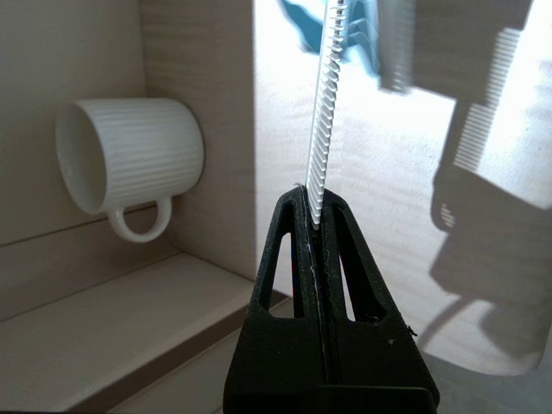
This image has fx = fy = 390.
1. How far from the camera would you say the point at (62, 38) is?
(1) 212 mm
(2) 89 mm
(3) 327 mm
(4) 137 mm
(3)
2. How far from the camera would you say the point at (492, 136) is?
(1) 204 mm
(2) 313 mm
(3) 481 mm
(1)
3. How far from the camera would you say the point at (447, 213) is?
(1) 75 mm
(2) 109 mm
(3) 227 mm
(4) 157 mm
(3)
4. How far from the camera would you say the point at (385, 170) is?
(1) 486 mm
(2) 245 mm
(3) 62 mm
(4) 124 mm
(2)
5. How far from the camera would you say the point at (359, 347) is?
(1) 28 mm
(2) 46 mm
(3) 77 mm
(3)
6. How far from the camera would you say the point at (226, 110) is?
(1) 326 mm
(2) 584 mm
(1)
